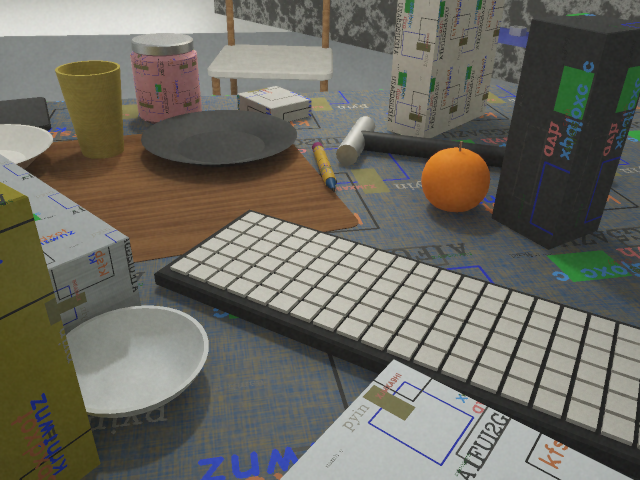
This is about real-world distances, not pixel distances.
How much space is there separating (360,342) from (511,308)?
0.393 ft

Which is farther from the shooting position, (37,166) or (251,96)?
(251,96)

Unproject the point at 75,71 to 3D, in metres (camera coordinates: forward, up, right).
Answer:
(0.672, 0.201, -0.292)

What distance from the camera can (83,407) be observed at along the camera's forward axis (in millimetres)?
290

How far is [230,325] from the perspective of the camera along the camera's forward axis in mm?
420

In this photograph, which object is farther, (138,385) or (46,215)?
(46,215)

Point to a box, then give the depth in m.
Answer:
[276,103], 0.800 m

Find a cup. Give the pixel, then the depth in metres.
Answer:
(94, 105), 0.643 metres

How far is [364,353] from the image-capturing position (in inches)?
14.80

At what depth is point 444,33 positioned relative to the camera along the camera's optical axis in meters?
0.70

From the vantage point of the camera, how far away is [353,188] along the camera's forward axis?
0.63 m

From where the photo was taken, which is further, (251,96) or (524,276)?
(251,96)

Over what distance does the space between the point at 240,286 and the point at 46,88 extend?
3.36m

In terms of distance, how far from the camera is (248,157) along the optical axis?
685mm

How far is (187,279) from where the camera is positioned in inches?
17.48

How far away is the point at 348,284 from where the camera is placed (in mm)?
438

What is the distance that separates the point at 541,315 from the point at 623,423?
0.328 ft

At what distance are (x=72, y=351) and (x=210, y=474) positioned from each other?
13.0 centimetres

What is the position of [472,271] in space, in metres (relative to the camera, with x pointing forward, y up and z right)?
(0.490, -0.027, 0.133)
